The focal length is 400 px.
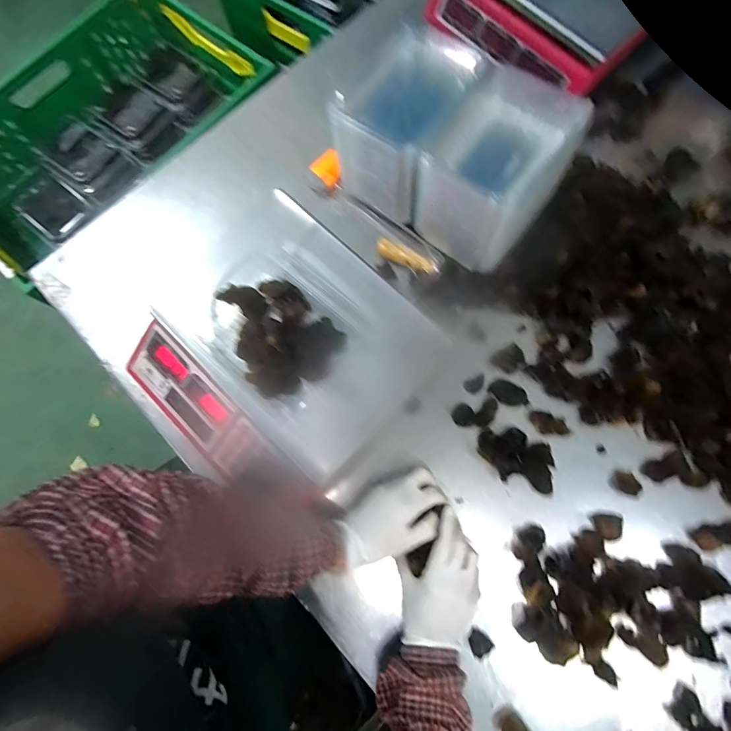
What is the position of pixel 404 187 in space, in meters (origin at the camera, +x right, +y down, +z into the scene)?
(0.052, -0.234, 0.524)

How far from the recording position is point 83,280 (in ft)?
2.042

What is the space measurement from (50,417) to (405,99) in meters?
1.503

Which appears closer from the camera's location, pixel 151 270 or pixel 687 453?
pixel 687 453

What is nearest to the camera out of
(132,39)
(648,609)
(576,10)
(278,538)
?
(278,538)

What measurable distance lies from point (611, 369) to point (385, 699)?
482 mm

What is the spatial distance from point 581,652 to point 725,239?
0.615 meters

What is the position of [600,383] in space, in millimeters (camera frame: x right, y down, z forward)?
(309, 24, 526)

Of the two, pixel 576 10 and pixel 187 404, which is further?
pixel 576 10

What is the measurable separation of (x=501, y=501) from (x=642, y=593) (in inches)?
7.25

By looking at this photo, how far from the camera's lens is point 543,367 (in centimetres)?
53.8

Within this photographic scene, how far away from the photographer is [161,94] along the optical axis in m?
0.841

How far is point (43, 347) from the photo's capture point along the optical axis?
1.424m

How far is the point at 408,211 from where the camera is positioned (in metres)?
0.558

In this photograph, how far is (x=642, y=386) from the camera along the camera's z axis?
528mm

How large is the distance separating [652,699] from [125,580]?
0.577 m

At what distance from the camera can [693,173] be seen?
584 mm

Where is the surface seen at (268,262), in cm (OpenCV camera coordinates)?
(-11.7, -12.3, 48.0)

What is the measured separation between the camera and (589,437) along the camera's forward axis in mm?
519

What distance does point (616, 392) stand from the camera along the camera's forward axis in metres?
0.521

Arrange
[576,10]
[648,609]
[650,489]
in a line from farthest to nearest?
[576,10] → [650,489] → [648,609]

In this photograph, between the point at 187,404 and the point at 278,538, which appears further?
the point at 187,404

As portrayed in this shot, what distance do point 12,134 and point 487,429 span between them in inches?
40.93
